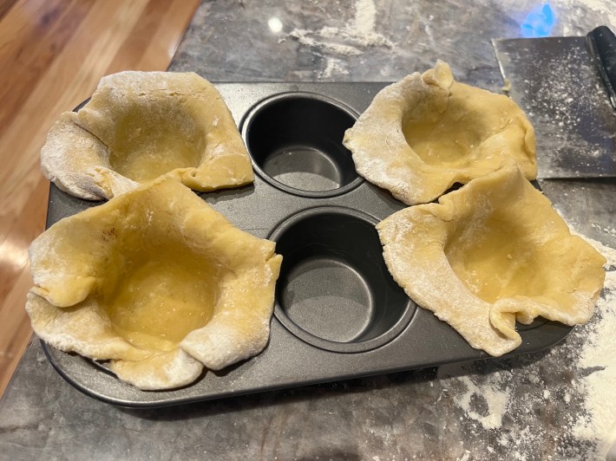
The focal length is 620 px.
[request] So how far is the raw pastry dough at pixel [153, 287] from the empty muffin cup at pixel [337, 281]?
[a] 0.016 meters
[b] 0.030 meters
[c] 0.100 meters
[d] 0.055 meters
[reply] c
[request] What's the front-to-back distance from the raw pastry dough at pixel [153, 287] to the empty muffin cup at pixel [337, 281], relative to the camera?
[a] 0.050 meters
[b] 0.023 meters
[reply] a
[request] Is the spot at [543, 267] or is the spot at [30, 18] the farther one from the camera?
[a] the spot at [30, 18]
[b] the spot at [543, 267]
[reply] a
